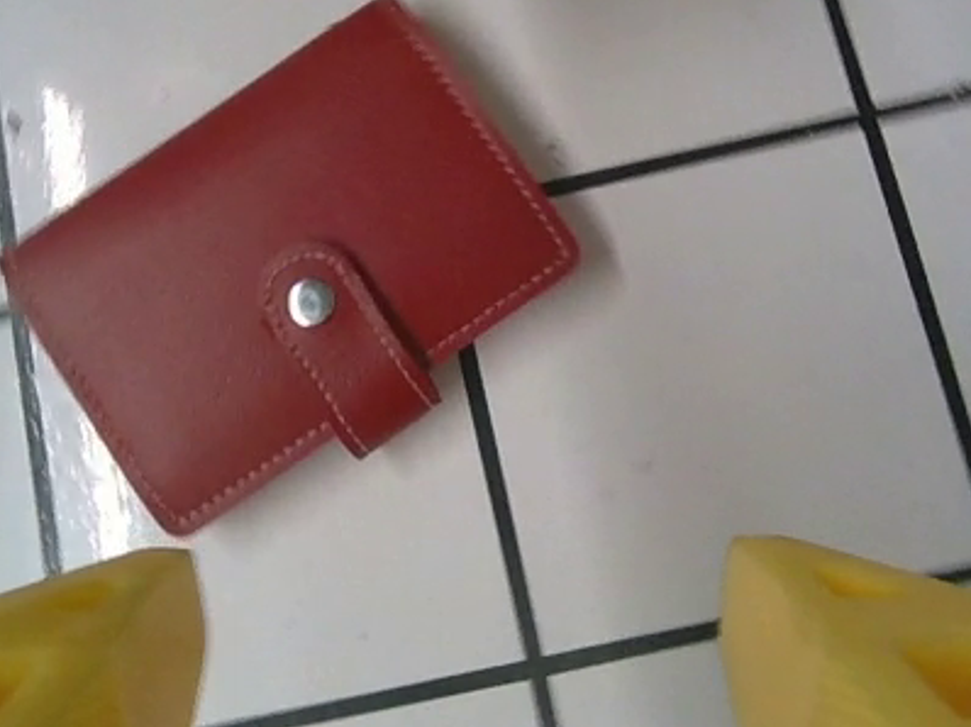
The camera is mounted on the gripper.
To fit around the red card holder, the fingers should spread 0.104 m.
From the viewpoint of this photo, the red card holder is 0.201 m away.
